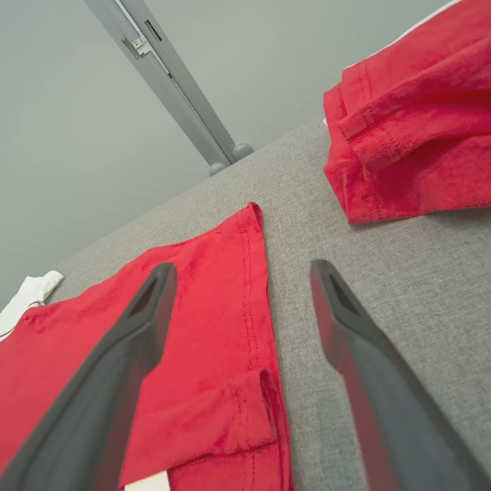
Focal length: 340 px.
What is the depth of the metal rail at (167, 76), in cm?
60.2
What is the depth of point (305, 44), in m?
0.553
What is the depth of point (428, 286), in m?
0.159
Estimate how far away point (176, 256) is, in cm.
27.6
